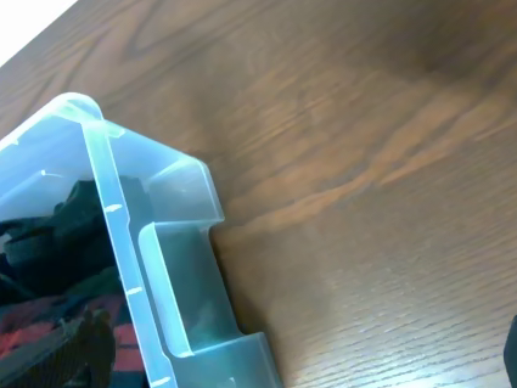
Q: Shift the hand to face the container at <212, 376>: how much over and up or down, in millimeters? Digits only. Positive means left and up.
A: [61, -128]
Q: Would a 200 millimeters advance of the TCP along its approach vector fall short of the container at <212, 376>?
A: no
